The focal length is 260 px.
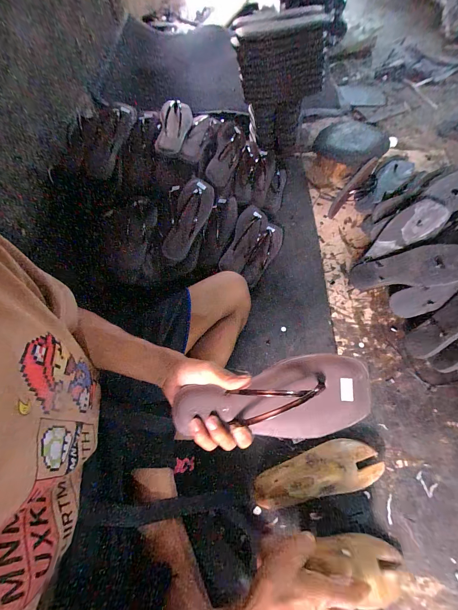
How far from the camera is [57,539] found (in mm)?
282

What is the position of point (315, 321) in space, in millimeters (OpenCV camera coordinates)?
(207, 39, 631)

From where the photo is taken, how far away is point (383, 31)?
4.104 feet

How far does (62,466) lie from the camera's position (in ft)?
0.941

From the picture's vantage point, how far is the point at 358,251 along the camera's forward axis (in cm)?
74.0

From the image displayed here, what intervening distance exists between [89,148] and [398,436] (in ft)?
3.043

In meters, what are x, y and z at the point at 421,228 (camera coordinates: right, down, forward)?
(0.428, -0.170, 0.582)

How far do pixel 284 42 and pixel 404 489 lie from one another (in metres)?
1.121

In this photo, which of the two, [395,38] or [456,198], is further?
[395,38]

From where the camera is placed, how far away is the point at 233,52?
0.778 metres

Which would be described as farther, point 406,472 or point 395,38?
point 395,38

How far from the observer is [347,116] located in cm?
103.8

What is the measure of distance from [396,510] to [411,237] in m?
0.545

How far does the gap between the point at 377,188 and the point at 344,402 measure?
0.714 meters

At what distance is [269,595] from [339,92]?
143.6 cm

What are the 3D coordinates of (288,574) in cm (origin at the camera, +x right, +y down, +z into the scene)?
(6.8, 31.1, 30.2)

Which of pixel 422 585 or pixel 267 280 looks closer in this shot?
pixel 422 585

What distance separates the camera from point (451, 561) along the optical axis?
16.41 inches

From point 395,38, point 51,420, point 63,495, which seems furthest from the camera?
point 395,38

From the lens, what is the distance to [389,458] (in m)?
0.494

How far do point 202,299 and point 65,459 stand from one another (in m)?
0.342

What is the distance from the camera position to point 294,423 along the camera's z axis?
309 mm

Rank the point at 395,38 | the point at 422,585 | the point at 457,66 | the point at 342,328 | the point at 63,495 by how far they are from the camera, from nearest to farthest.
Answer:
the point at 63,495, the point at 422,585, the point at 342,328, the point at 457,66, the point at 395,38
